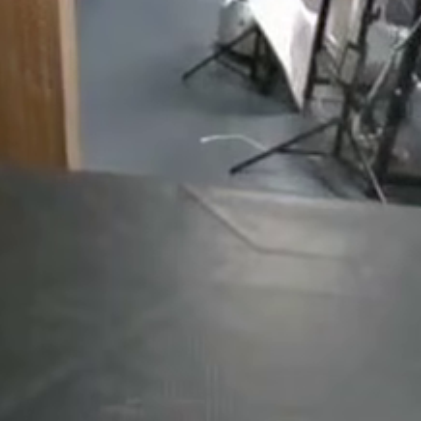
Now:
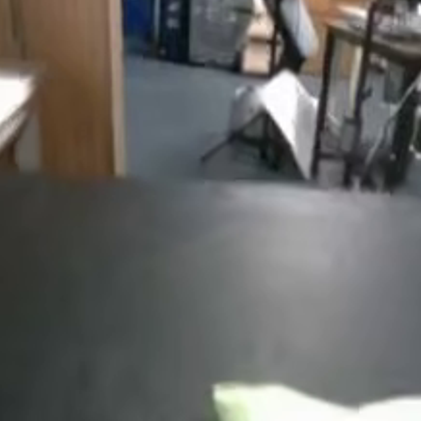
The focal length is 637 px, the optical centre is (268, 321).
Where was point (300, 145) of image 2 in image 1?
[294, 68]
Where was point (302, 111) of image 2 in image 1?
[298, 28]
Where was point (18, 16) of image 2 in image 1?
out of view
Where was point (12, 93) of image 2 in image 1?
out of view
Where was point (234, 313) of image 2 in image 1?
out of view
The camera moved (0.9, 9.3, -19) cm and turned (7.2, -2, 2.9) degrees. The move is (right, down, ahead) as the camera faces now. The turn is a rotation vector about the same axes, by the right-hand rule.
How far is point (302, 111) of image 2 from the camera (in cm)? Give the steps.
Same point in image 1: (298, 28)
Lens distortion: small
Without the rotation = (298, 28) rotated by (-7.2, 2, -2.9) degrees = (306, 118)
Shift in y = 118 - 111 = 7 px, too small to triangulate
Estimated depth ≈ 339.5 cm
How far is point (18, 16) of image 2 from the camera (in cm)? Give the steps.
Same point in image 1: out of view, so can't triangulate
Estimated depth ≈ 122.2 cm
